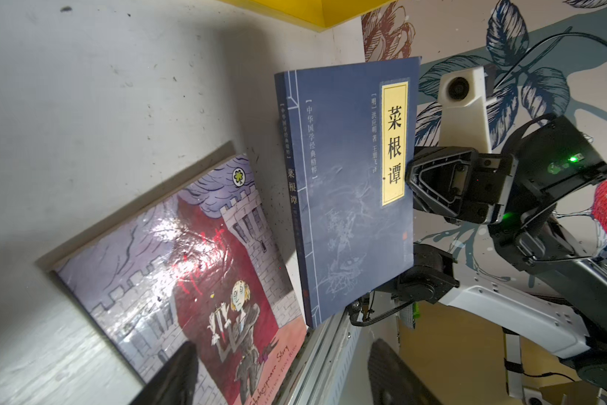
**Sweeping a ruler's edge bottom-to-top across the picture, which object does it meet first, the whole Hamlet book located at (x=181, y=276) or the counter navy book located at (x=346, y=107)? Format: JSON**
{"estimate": "the whole Hamlet book"}

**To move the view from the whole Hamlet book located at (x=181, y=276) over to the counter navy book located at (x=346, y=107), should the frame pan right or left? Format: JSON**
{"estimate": "right"}

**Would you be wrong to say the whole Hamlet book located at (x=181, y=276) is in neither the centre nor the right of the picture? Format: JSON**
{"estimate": "no"}

